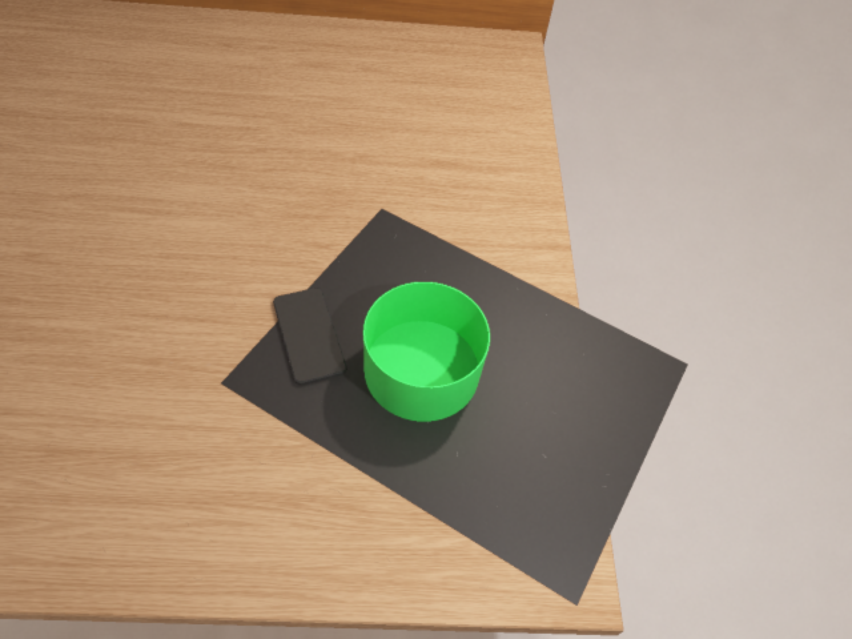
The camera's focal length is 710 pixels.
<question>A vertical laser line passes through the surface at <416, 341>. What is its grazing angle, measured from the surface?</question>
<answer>90°</answer>
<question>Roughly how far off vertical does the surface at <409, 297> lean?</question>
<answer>1°</answer>
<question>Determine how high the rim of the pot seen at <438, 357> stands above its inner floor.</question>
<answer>9 cm</answer>
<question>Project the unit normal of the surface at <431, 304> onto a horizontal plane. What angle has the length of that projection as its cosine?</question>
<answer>1°</answer>
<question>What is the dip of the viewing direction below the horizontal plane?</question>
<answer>55°</answer>
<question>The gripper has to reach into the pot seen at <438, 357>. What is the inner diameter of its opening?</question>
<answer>15 cm</answer>
